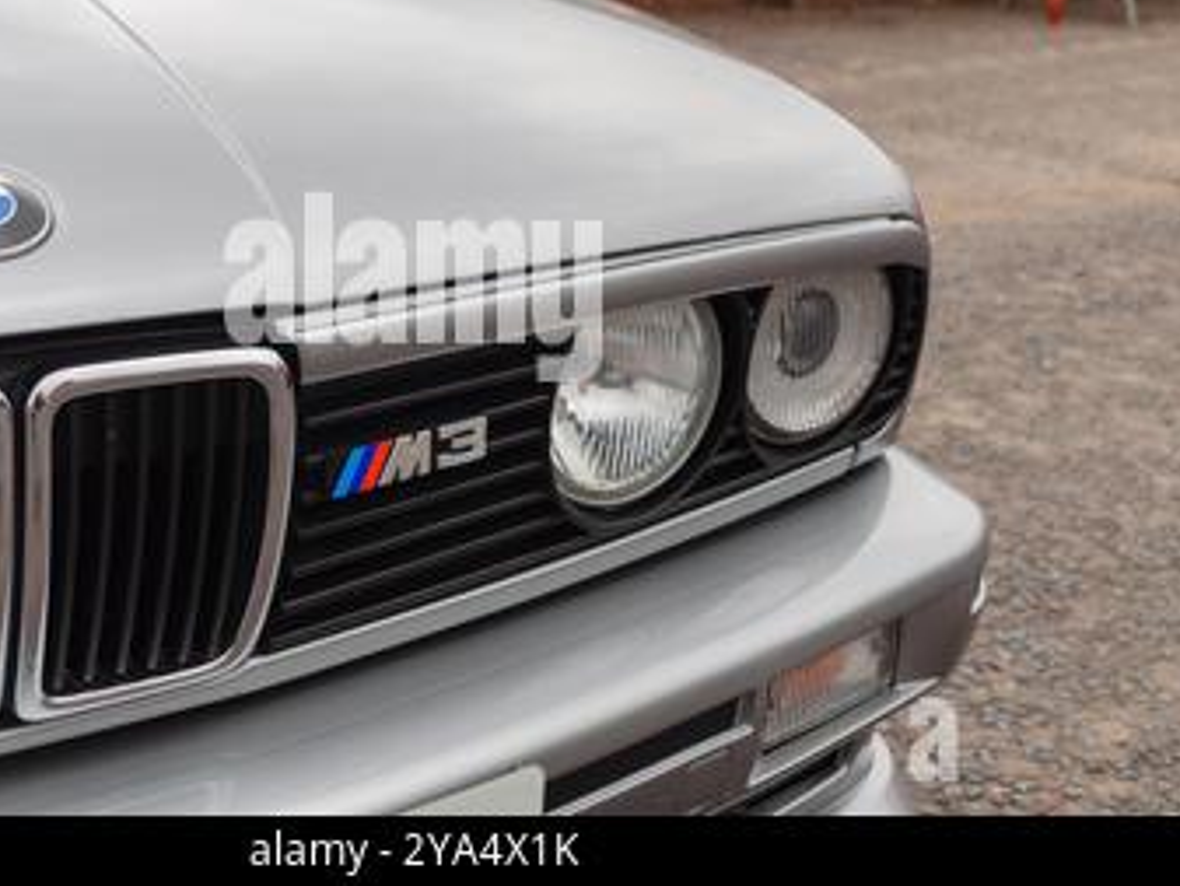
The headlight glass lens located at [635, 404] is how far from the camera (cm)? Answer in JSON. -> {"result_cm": 133.4}
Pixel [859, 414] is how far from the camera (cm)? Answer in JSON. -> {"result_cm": 144.7}
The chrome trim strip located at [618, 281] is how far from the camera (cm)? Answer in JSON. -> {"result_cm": 126.0}
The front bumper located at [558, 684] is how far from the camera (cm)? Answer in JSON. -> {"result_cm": 124.8}
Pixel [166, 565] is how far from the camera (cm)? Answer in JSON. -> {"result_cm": 115.6}
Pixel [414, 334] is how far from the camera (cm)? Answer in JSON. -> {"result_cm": 118.8}
